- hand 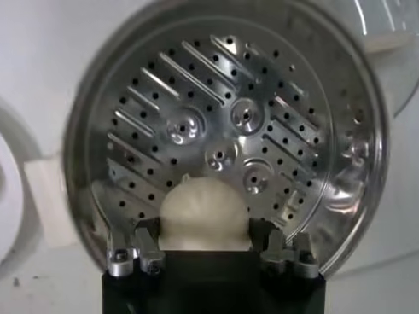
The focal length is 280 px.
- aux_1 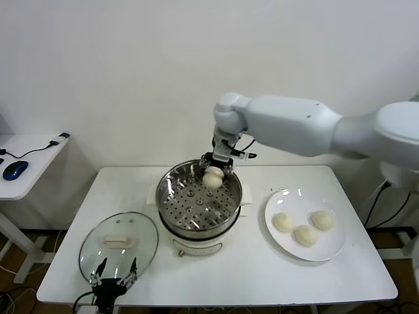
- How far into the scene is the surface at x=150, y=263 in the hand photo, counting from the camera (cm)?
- 14 cm
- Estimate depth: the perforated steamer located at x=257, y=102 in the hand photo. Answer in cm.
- 31 cm
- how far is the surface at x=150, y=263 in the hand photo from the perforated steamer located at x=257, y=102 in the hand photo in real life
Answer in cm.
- 22 cm
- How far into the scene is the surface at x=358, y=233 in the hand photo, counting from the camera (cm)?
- 28 cm
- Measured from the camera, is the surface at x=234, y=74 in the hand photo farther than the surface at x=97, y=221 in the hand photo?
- yes
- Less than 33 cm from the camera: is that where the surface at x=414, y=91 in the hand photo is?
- no
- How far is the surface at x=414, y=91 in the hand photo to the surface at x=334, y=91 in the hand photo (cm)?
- 33 cm
